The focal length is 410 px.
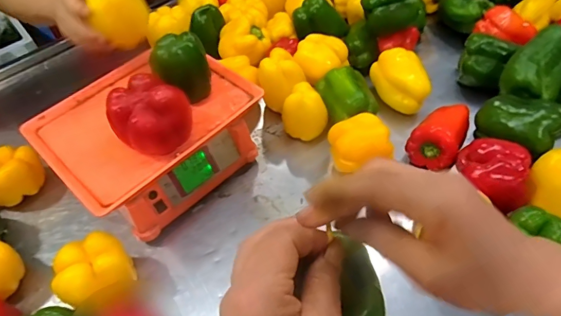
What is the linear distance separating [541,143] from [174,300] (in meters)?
0.558

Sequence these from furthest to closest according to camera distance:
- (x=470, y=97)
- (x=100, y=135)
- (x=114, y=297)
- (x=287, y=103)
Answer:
(x=470, y=97) > (x=287, y=103) > (x=100, y=135) > (x=114, y=297)

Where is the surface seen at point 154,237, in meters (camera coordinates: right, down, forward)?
(-0.189, 0.119, 0.612)

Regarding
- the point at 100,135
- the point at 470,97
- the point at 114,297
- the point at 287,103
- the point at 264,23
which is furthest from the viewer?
the point at 264,23

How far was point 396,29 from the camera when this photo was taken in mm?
771

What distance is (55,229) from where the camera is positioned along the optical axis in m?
0.639

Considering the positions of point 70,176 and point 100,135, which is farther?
point 100,135

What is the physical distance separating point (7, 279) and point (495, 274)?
0.597 metres

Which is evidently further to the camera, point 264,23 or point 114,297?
point 264,23

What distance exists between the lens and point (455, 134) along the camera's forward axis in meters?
0.619

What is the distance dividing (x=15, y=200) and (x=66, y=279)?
0.766 ft

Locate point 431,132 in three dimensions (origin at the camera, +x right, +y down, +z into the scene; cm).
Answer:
(22.8, -3.9, 62.1)

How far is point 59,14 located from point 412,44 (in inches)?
24.96

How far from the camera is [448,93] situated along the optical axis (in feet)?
2.570

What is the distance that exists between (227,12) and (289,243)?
2.462ft

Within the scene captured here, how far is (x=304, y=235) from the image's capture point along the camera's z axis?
10.06 inches

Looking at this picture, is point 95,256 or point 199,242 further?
point 199,242

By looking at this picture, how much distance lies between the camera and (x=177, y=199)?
0.608 meters

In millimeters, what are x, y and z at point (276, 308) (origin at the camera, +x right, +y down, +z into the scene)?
(-2, 80, 219)

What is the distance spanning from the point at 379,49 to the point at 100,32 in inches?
19.64

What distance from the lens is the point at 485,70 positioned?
715mm

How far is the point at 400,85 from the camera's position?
2.328ft

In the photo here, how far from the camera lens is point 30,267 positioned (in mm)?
604
